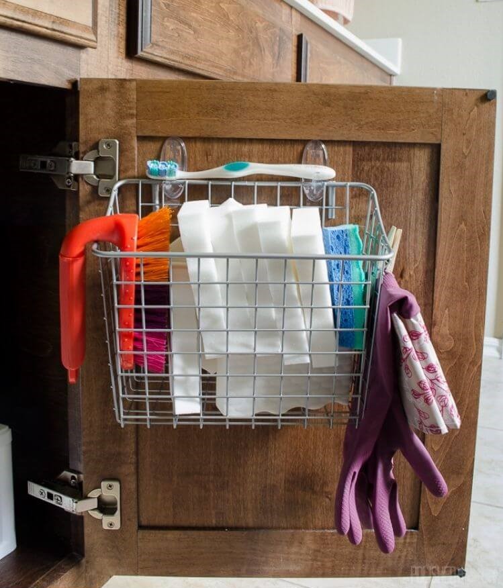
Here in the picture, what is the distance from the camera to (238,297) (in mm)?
831

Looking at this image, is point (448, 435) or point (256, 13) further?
point (256, 13)

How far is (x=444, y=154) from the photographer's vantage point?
0.93 meters

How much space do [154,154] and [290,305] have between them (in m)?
0.30

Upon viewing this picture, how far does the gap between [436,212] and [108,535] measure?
2.31ft

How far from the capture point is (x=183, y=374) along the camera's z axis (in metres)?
0.84

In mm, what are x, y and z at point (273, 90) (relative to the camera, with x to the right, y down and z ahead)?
(31, -285, 916)

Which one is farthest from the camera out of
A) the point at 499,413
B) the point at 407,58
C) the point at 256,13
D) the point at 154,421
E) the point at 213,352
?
the point at 407,58

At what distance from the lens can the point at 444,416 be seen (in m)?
0.83

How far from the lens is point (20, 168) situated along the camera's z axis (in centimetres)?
100

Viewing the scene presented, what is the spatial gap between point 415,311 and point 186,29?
0.65 metres

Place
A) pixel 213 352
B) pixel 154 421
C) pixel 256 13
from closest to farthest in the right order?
pixel 213 352 < pixel 154 421 < pixel 256 13

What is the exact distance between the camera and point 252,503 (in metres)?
1.02

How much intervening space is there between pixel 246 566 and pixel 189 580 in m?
0.09

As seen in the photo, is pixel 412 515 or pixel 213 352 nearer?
pixel 213 352

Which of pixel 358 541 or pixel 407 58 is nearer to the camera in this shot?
pixel 358 541

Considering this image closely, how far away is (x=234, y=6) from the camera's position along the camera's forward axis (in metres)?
1.26

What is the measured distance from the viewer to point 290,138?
0.93 metres

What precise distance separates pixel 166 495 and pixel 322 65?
1.18 metres

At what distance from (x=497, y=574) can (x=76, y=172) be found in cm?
92

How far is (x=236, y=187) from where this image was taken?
950mm

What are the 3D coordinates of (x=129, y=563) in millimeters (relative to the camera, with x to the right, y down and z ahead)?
(-193, 426, 1032)

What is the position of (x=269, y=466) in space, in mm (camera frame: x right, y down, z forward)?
(28, 268, 1013)
